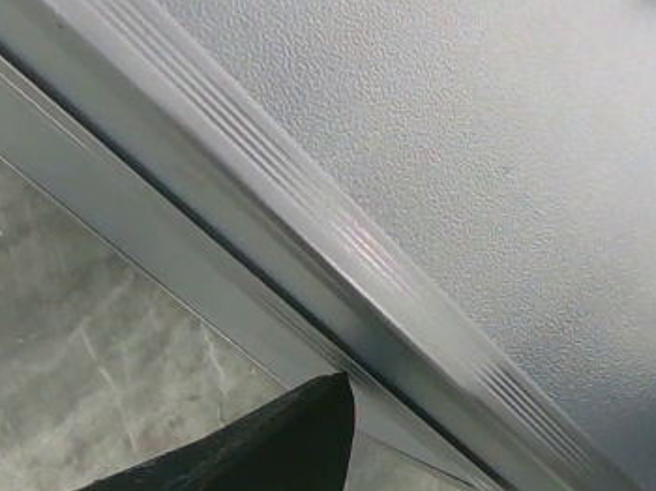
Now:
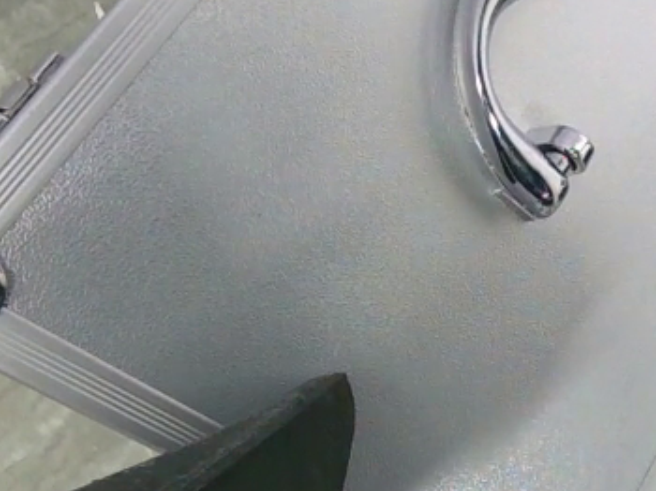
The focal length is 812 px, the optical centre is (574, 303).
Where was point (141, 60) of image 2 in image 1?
out of view
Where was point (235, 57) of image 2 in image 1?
out of view
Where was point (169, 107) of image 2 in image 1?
out of view
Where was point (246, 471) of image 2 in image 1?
on the gripper
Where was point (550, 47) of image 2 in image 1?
out of view
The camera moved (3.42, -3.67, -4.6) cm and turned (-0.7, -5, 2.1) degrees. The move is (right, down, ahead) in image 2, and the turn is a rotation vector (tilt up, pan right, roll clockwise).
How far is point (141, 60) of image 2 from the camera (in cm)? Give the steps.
In image 1: out of view, so can't triangulate
Estimated depth ≈ 12.8 cm
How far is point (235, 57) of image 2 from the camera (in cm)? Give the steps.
In image 1: out of view, so can't triangulate
Estimated depth ≈ 13.6 cm
